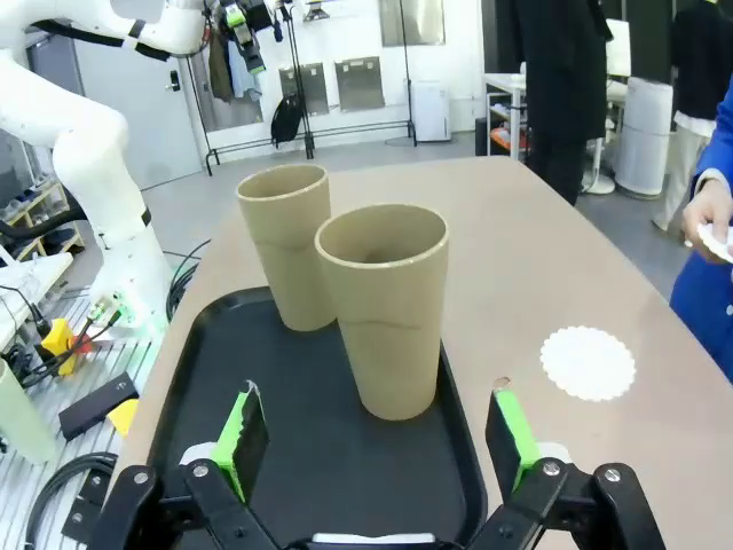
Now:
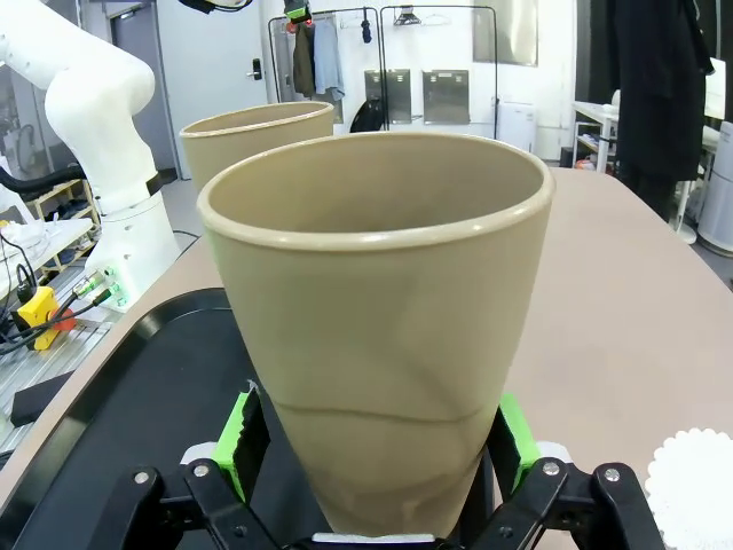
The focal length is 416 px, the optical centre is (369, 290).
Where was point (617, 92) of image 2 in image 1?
[523, 64]
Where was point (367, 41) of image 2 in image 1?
[279, 41]
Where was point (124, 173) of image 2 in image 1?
[123, 211]
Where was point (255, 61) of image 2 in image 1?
[173, 73]
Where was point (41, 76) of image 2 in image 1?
[37, 135]
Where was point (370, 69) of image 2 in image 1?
[284, 66]
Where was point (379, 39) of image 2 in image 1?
[290, 37]
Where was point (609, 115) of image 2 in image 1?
[518, 84]
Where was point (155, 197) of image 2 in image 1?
[148, 227]
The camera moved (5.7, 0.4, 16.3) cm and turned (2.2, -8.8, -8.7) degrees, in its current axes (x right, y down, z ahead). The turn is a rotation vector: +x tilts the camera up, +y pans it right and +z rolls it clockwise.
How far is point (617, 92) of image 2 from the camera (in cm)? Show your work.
Match in image 1: (523, 64)
Lens distortion: too large to triangulate
Estimated depth ≈ 192.5 cm
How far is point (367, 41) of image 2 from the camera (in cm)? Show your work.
Match in image 1: (279, 41)
Lens distortion: too large to triangulate
Estimated depth ≈ 319.8 cm
